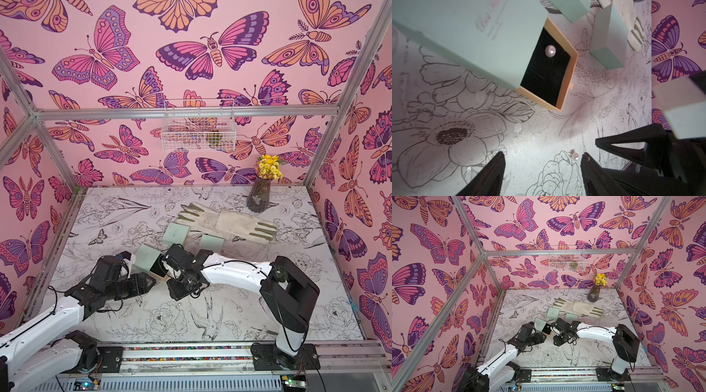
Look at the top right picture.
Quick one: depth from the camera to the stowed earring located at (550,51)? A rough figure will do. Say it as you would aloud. five inches
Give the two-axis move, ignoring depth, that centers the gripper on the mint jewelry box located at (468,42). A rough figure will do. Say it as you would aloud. left by two inches, up by three inches
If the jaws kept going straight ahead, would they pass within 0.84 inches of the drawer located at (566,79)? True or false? false
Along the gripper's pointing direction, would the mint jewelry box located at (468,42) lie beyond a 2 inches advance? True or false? false
